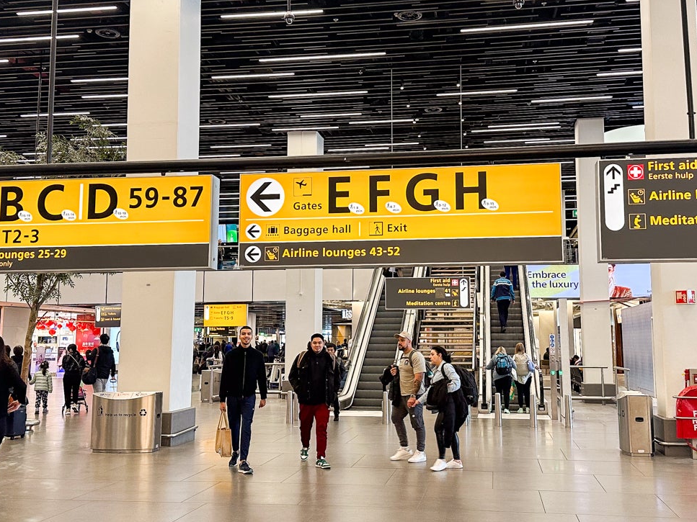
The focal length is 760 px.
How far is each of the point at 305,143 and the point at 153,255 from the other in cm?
1441

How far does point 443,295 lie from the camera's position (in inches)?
746

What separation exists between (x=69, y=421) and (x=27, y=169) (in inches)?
436

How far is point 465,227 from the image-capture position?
6117 millimetres

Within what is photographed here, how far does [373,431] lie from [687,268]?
598 centimetres

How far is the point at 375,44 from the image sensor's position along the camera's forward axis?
14123 millimetres

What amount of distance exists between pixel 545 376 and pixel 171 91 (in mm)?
18751

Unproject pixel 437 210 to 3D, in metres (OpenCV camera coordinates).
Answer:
(0.72, -0.41, 6.15)

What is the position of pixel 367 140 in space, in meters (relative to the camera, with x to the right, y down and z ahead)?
(0.55, -3.51, 22.11)

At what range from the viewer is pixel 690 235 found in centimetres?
547

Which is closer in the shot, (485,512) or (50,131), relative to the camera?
(50,131)

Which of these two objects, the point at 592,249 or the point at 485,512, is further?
the point at 592,249

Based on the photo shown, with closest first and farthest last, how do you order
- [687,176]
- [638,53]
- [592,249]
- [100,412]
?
[687,176]
[100,412]
[638,53]
[592,249]

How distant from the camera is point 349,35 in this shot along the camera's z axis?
1373 centimetres

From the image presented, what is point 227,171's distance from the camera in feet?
17.6

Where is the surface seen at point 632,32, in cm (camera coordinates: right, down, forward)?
(514, -413, 1350)

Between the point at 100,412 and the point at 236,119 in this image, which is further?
the point at 236,119

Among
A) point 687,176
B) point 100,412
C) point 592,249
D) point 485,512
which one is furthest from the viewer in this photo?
point 592,249

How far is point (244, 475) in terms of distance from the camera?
8.68 meters

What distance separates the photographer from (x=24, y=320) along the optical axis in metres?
32.7

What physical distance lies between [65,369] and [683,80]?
14.6 m

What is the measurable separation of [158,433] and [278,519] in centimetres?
479

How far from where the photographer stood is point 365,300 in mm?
25149
